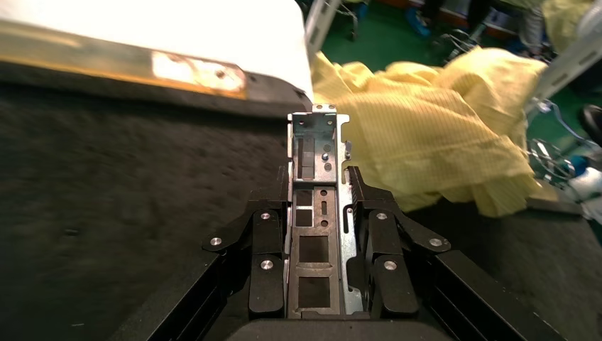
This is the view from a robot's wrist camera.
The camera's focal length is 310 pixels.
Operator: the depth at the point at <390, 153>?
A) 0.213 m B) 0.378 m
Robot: B
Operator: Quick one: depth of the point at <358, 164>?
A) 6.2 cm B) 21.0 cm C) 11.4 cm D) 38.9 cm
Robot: D
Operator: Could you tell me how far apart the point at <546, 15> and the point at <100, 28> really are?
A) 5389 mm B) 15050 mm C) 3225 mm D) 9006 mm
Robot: C
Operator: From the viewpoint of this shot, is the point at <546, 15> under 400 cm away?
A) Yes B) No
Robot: A
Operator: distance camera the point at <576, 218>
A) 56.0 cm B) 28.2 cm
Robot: A
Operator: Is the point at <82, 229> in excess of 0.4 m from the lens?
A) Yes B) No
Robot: B
